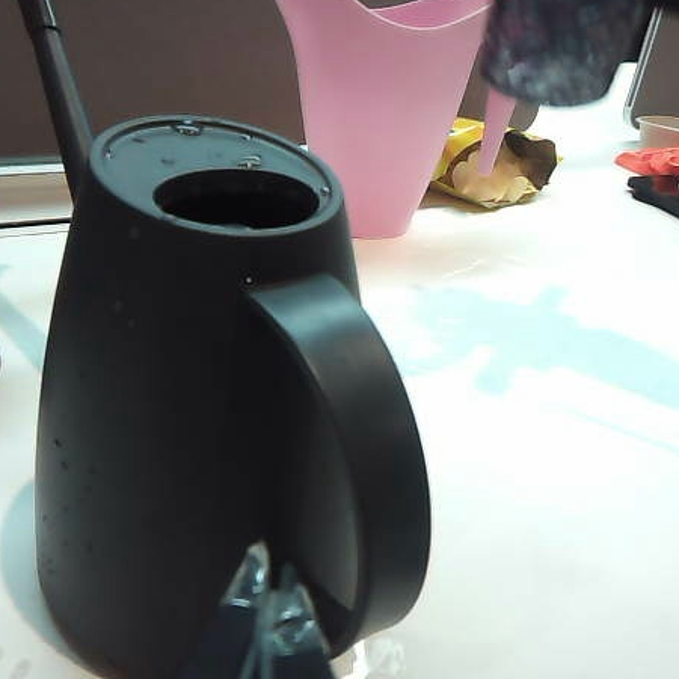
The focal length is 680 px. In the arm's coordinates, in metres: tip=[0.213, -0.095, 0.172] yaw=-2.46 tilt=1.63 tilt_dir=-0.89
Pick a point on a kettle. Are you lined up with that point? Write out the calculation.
Kettle: at (216, 409)
Where the gripper would land if lowered straight down: below the image
Offset right in the image ≈ -0.023 m
Offset up in the image ≈ 0.094 m
Image right, in the arm's axes = (cos(yaw), sin(yaw)) = (cos(-2.46), sin(-2.46)) = (-0.777, -0.630)
Image up, in the arm's axes = (-sin(yaw), cos(yaw)) = (0.630, -0.777)
Move = offset right * image right + offset up * image up = -0.023 * (-0.777, -0.630) + 0.094 * (0.630, -0.777) = (0.077, -0.059) m
Goal = tip + move = (0.213, -0.095) + (0.077, -0.059) = (0.290, -0.154) m
Length of the move = sqrt(0.077^2 + (-0.059)^2) = 0.097 m
Lined up (within 0.02 m)? 0.097 >= 0.02, so no
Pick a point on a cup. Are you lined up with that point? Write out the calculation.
Cup: at (562, 23)
Where the gripper would land if lowered straight down: below the image
Offset right in the image ≈ 0.111 m
Offset up in the image ≈ 0.282 m
Image right, in the arm's axes = (cos(yaw), sin(yaw)) = (cos(-2.46), sin(-2.46)) = (-0.777, -0.630)
Image up, in the arm's axes = (-sin(yaw), cos(yaw)) = (0.630, -0.777)
Move = offset right * image right + offset up * image up = 0.111 * (-0.777, -0.630) + 0.282 * (0.630, -0.777) = (0.091, -0.289) m
Goal = tip + move = (0.213, -0.095) + (0.091, -0.289) = (0.304, -0.384) m
Length of the move = sqrt(0.091^2 + (-0.289)^2) = 0.303 m
Lined up (within 0.02 m)? 0.303 >= 0.02, so no
